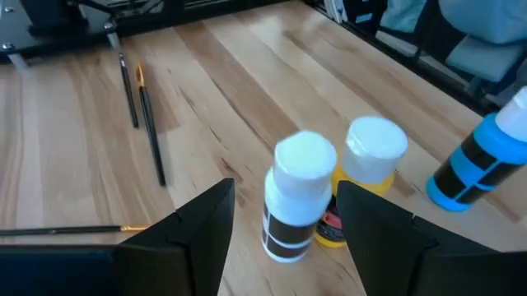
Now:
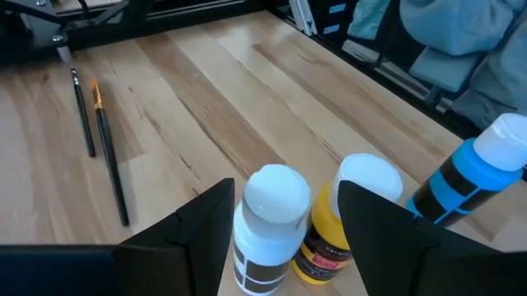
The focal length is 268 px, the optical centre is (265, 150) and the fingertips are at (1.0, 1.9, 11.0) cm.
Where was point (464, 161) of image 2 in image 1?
[485, 135]
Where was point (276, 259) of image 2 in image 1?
[302, 219]
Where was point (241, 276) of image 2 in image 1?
[265, 235]
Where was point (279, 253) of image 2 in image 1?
[305, 213]
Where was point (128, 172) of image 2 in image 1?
[166, 141]
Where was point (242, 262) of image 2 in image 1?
[267, 218]
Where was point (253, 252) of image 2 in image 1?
[280, 210]
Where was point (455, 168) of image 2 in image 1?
[476, 143]
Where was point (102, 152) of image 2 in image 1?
[144, 124]
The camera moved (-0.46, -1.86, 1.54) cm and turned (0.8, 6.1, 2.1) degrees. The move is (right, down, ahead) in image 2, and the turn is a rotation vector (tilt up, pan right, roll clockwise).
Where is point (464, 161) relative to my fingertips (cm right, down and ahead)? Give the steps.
In image 1: (485, 135)
Lens distortion: small
Corrected for the turn = (485, 135) rotated by (-0.8, -6.1, -2.1) degrees = (440, 133)
Parallax in y = 133 - 161 = -28 px
Pixels from centre = 133 - 150 = -17 px
Depth = (focal length * move down - pixels from centre * move ahead) / parallax = (268 * (-1.86) - (-17) * 1.54) / (-28) = (-498.48 - (-26.18)) / (-28) = -472.3 / (-28) = 16.9 cm
Right of the camera ≈ 12.7 cm
Down from the camera ≈ 0.7 cm
From the fingertips = (right, down, depth) - fingertips = (12.7, 0.7, 16.9) - (1.0, 1.9, 11.0) = (11.7, -1.2, 5.9) cm
Between the fingers? no
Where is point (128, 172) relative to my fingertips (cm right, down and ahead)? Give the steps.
In image 1: (166, 141)
Lens distortion: small
Corrected for the turn = (166, 141) rotated by (-0.8, -6.1, -2.1) degrees = (132, 149)
Parallax in y = 149 - 172 = -23 px
Pixels from centre = 149 - 150 = -1 px
Depth = (focal length * move down - pixels from centre * move ahead) / parallax = (268 * (-1.86) - (-1) * 1.54) / (-23) = (-498.48 - (-1.54)) / (-23) = -496.94 / (-23) = 21.6 cm
Right of the camera = (x - centre x) * depth / focal length = (128 - 265) * 21.6 / 268 = -11.0 cm
Down from the camera = (y - centre y) * depth / focal length = (172 - 150) * 21.6 / 268 = 1.8 cm
From the fingertips = (right, down, depth) - fingertips = (-11.0, 1.8, 21.6) - (1.0, 1.9, 11.0) = (-12.0, -0.1, 10.6) cm
Between the fingers? no
